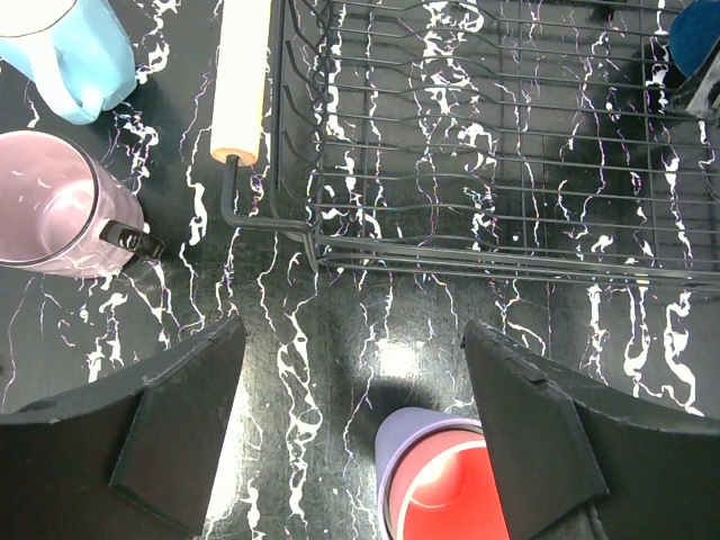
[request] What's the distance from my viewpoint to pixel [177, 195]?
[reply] The camera is 14.2 inches from pixel [177, 195].
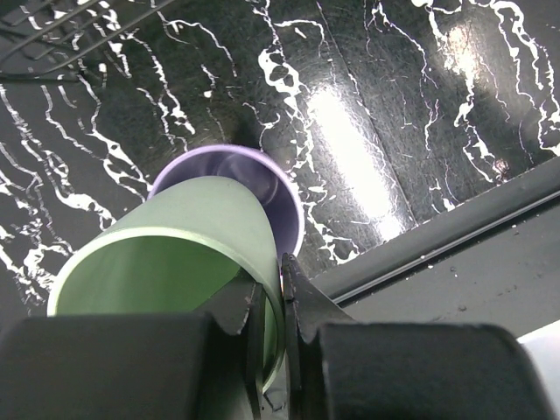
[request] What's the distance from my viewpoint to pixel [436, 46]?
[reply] The camera is 10.9 inches from pixel [436, 46].
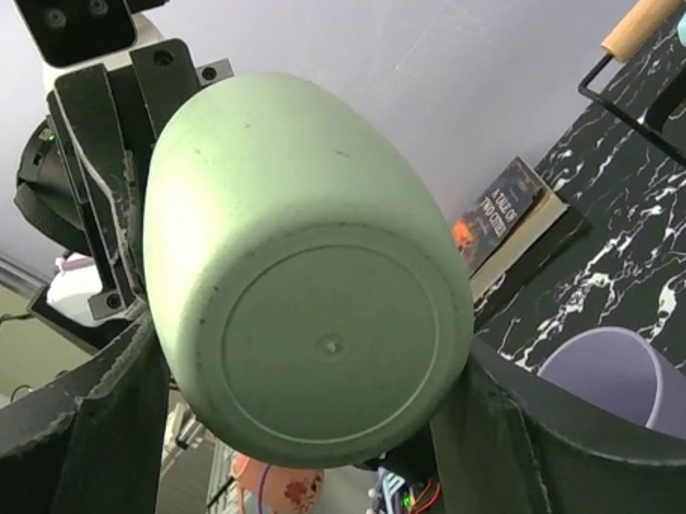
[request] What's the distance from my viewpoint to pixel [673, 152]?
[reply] The camera is 13.8 inches from pixel [673, 152].
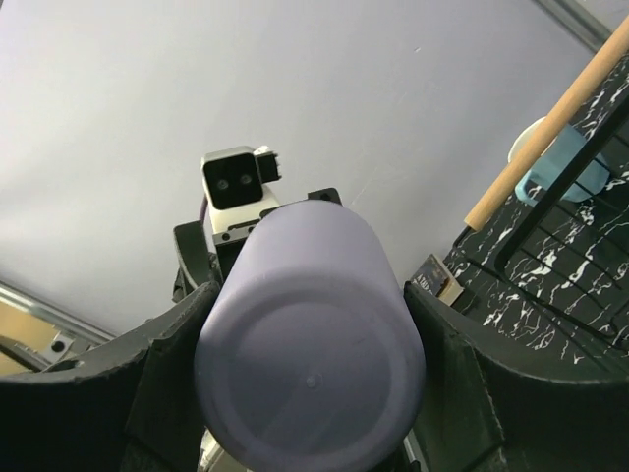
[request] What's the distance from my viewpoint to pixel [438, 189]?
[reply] The camera is 30.5 inches from pixel [438, 189].
